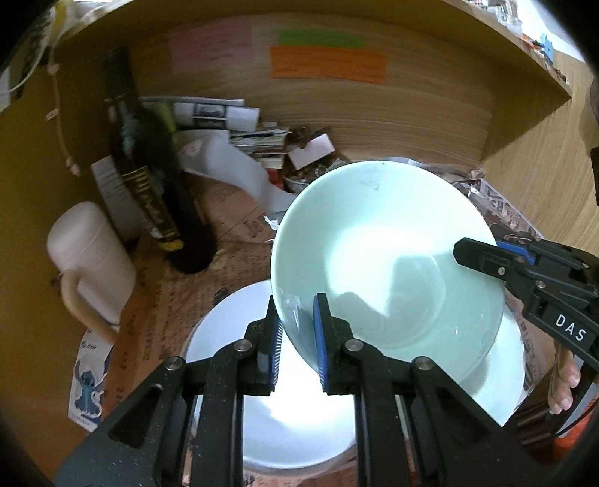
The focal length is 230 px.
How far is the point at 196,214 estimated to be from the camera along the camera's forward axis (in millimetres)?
257

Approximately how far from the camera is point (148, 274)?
25.6 centimetres

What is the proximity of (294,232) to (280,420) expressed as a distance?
160mm

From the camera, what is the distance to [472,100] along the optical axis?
328mm

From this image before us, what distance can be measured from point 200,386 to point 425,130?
531 mm

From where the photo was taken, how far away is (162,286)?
0.268 m

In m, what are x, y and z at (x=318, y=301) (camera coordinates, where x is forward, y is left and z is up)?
(0.110, -0.009, -0.030)

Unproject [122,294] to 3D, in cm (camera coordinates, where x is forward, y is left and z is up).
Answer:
(19.8, 19.9, -6.0)

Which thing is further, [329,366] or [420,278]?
[420,278]

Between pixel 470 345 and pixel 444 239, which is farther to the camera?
pixel 444 239

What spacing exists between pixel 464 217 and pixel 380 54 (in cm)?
35.2

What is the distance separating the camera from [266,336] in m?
0.086

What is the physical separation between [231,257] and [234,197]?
3.08 inches

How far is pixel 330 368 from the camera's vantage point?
0.069 m

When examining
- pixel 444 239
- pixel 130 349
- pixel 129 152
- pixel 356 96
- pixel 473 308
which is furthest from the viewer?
pixel 356 96

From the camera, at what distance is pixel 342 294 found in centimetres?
14.7

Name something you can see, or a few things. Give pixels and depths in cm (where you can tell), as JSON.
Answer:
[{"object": "dark wine bottle", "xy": [149, 176], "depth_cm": 18.3}, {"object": "cream mug", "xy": [90, 262]}, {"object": "pale green bowl", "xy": [389, 262], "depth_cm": 15.3}, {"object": "white plate", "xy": [284, 420], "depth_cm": 15.2}]

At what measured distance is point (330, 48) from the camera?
0.925ft
